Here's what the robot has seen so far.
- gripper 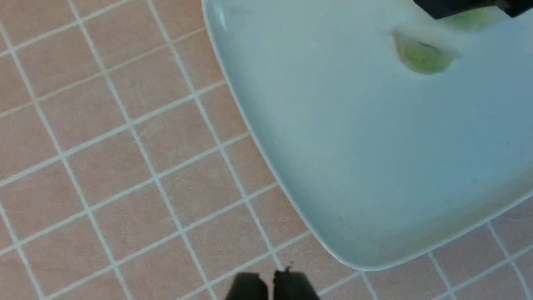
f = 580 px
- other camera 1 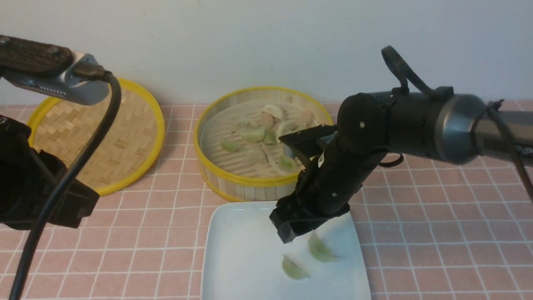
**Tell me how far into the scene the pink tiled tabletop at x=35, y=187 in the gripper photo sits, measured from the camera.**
About 376 mm from the camera.

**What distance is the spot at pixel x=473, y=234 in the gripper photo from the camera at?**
Around 406 mm.

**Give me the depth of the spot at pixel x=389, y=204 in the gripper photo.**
Roughly 396 mm from the viewpoint.

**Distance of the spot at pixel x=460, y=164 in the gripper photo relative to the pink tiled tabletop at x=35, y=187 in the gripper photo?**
Around 285 mm.

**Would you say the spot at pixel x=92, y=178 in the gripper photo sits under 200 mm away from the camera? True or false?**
False

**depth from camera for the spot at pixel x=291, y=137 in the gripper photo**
Its depth is about 396 mm.

